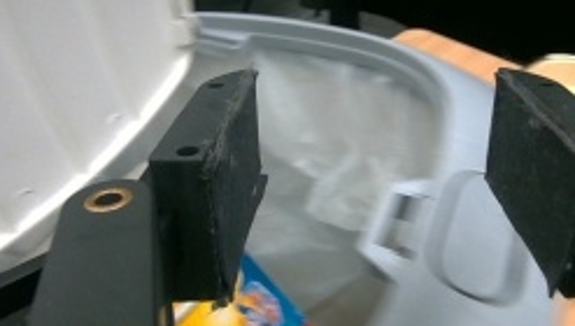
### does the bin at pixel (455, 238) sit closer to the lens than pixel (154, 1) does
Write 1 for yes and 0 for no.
1

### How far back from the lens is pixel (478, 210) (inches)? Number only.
5.0

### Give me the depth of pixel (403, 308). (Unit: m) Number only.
0.110

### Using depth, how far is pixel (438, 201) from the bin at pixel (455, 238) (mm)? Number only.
12

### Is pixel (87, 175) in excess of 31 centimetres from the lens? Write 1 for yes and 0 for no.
0

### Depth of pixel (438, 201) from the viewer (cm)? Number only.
13.0

